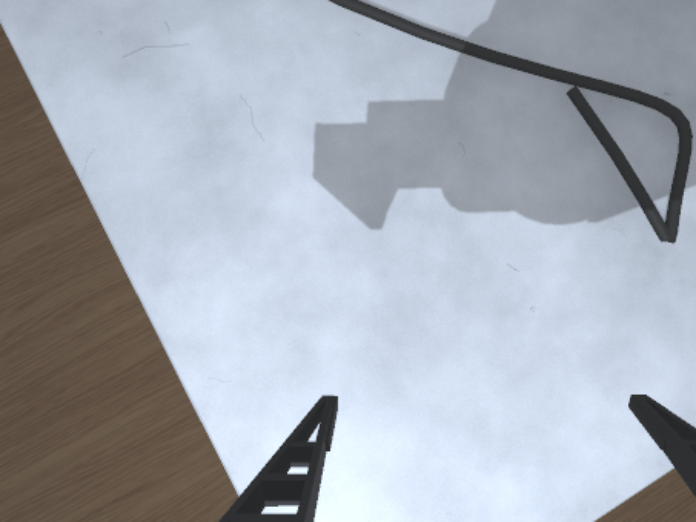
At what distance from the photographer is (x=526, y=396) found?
21.1cm

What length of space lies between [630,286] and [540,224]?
0.196 feet

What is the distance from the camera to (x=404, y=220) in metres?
0.23

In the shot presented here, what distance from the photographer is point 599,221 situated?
218mm

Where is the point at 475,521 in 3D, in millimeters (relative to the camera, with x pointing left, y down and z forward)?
(-65, 131, 206)

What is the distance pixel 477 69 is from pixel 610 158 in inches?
3.61

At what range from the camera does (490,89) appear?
23.1 cm

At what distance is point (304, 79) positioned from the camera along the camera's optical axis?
239mm

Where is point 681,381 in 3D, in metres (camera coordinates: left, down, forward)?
(-0.179, 0.065, 0.206)

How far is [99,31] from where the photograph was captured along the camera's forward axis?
9.83 inches

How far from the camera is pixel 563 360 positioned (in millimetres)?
211

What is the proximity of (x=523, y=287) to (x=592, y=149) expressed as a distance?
0.09 meters

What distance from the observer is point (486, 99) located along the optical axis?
230 millimetres

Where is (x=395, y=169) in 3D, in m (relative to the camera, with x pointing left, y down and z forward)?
(-0.028, -0.050, 0.229)

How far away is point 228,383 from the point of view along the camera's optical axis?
8.78 inches

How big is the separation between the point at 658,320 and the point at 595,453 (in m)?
0.08
